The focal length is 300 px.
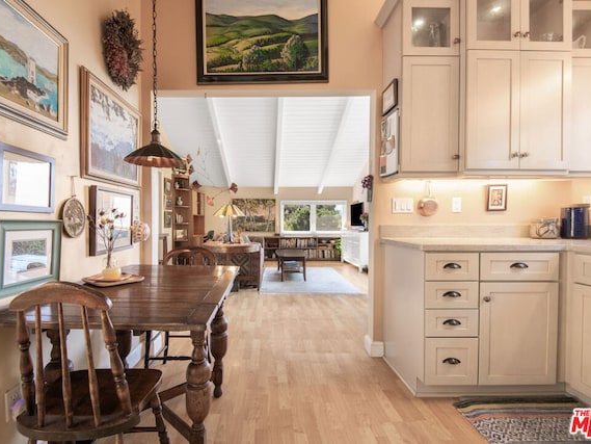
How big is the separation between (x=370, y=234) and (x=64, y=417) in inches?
88.4

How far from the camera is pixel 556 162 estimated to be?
2.16 meters

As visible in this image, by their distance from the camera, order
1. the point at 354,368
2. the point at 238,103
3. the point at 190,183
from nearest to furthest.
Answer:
the point at 354,368
the point at 238,103
the point at 190,183

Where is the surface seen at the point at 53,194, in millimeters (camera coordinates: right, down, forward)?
(-1234, -138, 1482)

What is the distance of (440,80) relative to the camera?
217cm

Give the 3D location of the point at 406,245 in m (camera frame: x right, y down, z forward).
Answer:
(0.78, 0.17, 2.12)

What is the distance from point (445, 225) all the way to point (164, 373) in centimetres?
250

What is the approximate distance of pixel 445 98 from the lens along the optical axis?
218cm

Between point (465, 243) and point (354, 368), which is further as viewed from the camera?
point (354, 368)

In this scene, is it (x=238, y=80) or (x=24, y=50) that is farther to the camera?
(x=238, y=80)

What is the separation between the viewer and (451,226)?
251cm

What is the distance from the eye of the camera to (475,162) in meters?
2.12

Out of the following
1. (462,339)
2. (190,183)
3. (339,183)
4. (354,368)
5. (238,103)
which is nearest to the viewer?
(462,339)

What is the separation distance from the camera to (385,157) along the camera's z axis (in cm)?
243

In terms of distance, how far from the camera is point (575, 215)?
235 centimetres

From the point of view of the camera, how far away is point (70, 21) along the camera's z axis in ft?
5.36

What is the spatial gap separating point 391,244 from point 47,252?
2221 mm

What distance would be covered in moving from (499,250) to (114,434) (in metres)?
2.19

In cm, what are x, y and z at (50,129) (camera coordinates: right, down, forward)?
(-123, -46, 146)

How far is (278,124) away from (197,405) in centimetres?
509

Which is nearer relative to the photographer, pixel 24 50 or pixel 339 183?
pixel 24 50

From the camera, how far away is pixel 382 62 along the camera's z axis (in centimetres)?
253

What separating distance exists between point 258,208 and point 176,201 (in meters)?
2.95
